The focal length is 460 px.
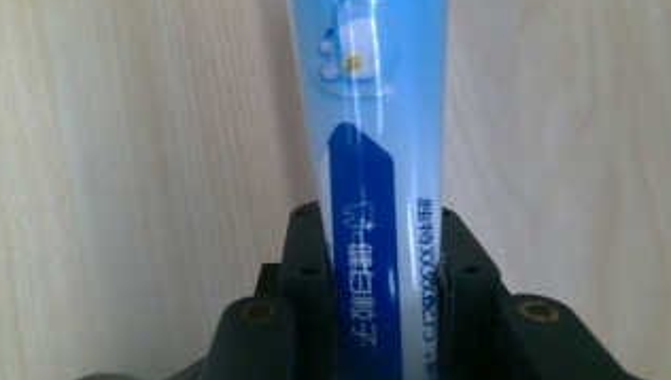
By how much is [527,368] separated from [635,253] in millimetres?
91

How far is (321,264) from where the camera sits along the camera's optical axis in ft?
0.26

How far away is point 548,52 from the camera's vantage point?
0.431 ft

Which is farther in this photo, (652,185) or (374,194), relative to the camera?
(652,185)

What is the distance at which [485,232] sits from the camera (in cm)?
12.9

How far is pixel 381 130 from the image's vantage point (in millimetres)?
74

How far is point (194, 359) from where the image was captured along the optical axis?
0.12 metres

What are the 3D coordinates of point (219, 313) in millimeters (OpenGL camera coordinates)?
(-32, -35, -127)

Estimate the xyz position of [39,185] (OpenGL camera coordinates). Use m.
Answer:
(-0.083, 0.001, -0.128)

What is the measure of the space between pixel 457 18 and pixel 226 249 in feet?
0.30

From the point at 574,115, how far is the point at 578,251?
3.8 cm

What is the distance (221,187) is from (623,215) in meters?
0.11

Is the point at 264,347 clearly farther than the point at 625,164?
No

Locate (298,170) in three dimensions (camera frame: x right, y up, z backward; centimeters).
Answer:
(-1.1, 0.5, -13.0)

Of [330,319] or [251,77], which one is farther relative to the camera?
[251,77]

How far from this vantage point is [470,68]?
0.432ft

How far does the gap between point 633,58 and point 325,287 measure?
0.11 metres

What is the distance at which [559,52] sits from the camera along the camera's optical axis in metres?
0.13

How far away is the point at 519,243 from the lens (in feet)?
0.42

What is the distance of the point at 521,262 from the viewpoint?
5.07 inches
